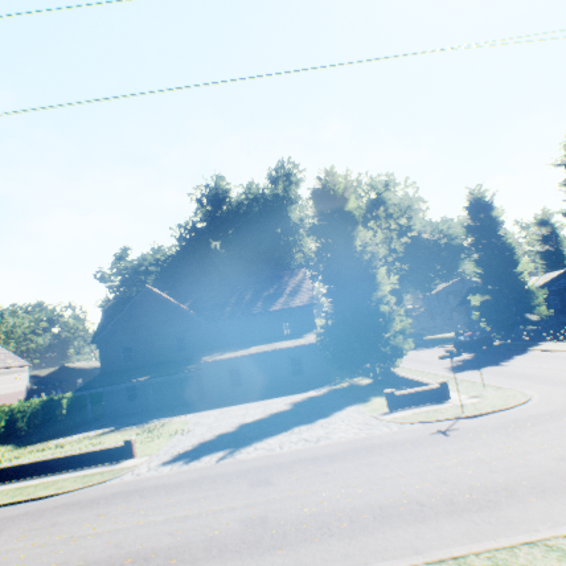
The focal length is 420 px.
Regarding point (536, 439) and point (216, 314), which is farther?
point (216, 314)

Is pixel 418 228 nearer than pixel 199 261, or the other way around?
pixel 199 261

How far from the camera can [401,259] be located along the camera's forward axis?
231 feet

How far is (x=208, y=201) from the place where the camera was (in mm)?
58758

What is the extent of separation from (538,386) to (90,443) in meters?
24.4

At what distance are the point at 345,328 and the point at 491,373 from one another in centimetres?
944

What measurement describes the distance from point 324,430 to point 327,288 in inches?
530

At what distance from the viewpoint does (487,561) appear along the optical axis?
6.87 metres

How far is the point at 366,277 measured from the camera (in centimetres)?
2938

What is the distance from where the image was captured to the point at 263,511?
35.3 ft

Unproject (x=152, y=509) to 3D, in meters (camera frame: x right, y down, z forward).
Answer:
(-3.71, 6.45, 12.26)

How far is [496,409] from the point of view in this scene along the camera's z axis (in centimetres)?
1630

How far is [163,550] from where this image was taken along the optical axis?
31.4ft

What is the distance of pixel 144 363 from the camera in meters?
39.3

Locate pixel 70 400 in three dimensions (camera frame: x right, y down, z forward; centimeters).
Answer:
(-2412, 1326, 4850)

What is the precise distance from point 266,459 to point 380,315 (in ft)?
51.2

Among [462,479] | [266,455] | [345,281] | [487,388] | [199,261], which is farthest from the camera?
[199,261]

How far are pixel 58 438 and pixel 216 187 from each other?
35059 mm

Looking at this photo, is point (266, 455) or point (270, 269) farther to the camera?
point (270, 269)

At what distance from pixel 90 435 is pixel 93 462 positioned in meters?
11.4

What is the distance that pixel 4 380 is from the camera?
57749 mm

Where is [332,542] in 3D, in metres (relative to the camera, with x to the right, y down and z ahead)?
(0.98, 5.15, 8.58)

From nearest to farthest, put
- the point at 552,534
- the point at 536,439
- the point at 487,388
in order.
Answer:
the point at 552,534 → the point at 536,439 → the point at 487,388
